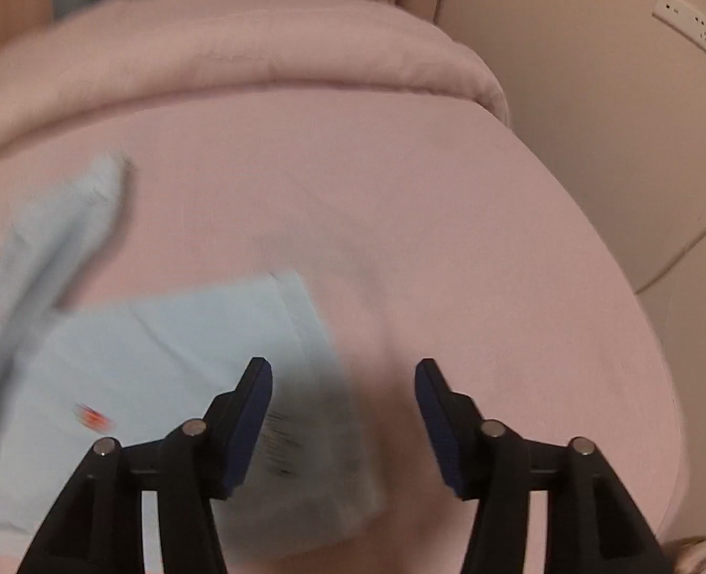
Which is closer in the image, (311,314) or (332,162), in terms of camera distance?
(311,314)

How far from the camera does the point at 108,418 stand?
0.101 m

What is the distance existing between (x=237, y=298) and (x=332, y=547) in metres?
0.121

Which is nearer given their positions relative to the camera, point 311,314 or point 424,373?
point 424,373

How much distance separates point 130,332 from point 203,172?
11.4 cm

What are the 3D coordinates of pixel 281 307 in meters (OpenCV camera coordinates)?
(-0.033, 0.010, 0.146)

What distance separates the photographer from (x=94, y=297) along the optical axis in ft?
0.413

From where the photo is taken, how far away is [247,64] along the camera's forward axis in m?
0.278

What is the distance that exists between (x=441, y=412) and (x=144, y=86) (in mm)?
401

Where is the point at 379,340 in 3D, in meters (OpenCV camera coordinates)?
(0.012, 0.025, 0.147)

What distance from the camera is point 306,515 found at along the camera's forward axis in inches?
4.14

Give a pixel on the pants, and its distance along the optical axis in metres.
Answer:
(177,361), 0.123 metres

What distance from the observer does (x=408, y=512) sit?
11.4cm

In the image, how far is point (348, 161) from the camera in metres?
0.212

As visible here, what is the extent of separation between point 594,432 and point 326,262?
0.626 ft

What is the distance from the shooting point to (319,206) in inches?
7.22

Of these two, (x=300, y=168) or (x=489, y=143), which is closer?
(x=300, y=168)

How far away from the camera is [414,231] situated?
188 millimetres
